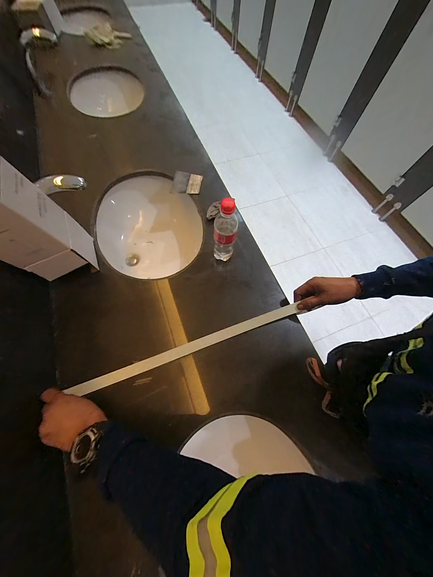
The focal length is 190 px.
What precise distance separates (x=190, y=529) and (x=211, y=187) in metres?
0.787

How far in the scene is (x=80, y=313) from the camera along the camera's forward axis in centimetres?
48.7

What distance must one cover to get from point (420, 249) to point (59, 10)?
8.858 feet

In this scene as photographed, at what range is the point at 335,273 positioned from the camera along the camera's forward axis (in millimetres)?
1478

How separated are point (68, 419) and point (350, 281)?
0.602 m

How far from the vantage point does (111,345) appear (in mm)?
476

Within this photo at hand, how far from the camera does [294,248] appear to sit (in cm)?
156.1

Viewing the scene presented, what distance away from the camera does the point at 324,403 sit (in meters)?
0.406

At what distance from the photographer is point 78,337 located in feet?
1.533

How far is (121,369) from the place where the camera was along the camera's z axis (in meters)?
0.437

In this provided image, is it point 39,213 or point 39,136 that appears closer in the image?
point 39,213

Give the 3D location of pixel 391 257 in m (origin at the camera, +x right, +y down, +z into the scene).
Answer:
(1.368, -0.245, 1.487)

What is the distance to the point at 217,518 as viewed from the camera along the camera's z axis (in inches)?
7.08

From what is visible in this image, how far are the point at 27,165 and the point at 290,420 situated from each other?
1.340 meters

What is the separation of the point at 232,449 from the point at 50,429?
0.452m

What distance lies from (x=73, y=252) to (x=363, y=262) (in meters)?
1.832

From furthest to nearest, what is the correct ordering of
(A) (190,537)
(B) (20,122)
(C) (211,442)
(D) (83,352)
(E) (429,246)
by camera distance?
(E) (429,246), (B) (20,122), (C) (211,442), (D) (83,352), (A) (190,537)

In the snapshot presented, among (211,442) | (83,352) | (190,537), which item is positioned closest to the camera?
(190,537)

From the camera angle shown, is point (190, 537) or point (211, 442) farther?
point (211, 442)

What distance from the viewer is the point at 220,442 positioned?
1.782 ft

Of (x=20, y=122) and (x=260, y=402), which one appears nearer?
(x=260, y=402)

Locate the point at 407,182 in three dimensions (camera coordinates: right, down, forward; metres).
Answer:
(1.436, -0.799, 1.430)

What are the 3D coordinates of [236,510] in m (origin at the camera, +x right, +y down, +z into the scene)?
(0.020, 0.215, 0.184)
